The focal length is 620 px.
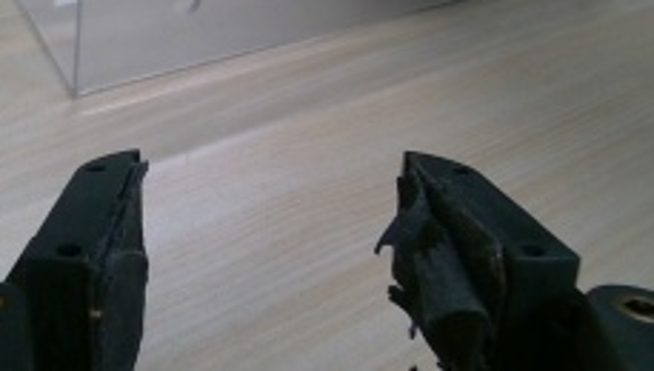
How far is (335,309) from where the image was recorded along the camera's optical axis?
0.18m

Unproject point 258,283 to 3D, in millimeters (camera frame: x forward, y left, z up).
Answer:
(178, 20, -28)

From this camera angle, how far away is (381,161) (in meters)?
0.23

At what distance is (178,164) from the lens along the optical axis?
0.19 meters

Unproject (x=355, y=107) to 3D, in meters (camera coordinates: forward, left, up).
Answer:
(0.237, -0.010, 0.030)

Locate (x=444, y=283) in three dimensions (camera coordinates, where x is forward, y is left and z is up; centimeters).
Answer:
(8.7, -1.5, -1.3)

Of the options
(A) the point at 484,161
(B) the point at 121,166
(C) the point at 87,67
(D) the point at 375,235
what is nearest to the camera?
(B) the point at 121,166

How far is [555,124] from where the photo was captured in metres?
0.27

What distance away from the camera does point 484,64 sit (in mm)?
281

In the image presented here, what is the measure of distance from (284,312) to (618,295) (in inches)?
4.40

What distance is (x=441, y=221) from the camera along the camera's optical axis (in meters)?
0.10

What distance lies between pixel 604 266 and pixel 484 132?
0.207ft

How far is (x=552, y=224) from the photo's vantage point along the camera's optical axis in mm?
236

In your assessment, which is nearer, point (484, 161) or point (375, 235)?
point (375, 235)

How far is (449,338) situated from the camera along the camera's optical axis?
0.276 feet

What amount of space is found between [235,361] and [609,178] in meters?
0.17

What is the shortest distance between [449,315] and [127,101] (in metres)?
0.15

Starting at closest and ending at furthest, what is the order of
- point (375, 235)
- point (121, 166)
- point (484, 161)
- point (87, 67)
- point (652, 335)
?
point (652, 335) < point (121, 166) < point (87, 67) < point (375, 235) < point (484, 161)

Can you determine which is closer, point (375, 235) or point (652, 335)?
point (652, 335)

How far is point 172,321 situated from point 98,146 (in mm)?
62

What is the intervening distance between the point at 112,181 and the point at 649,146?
255mm

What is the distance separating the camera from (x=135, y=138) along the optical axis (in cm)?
19.3

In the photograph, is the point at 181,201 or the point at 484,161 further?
the point at 484,161
